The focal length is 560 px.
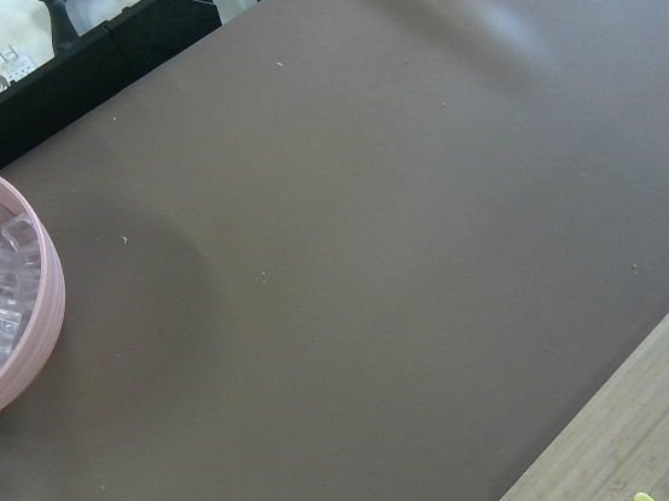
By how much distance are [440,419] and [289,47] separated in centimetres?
36.8

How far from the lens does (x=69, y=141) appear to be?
51.5 cm

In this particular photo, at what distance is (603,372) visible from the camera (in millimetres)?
417

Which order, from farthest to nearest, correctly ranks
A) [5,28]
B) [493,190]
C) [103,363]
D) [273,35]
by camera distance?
[5,28], [273,35], [493,190], [103,363]

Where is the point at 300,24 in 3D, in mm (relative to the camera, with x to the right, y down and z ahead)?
(-34, -222, 555)

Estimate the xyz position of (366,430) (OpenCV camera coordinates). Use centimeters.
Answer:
(2.3, 13.1, 40.8)

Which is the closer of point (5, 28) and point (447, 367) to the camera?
point (447, 367)

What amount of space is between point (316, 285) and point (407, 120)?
176 millimetres

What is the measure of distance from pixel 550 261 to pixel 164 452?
1.085ft

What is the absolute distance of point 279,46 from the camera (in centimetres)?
54.6

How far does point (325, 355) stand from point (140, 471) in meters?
0.157

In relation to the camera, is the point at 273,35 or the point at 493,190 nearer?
the point at 493,190

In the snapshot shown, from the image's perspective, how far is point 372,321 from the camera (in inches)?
17.29

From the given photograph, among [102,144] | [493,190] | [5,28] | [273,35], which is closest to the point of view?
[493,190]

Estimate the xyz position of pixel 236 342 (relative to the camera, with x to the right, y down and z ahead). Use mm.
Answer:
(-77, 72, 437)

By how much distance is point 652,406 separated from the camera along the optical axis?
394mm

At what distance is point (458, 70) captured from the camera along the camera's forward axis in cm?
52.7

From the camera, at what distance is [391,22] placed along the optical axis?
1.811 ft

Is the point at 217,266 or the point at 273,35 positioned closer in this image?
the point at 217,266

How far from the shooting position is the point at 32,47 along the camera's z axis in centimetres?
64.7

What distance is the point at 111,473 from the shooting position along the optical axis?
0.404 m

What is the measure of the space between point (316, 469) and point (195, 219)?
0.226 m

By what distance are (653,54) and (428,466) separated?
429 millimetres
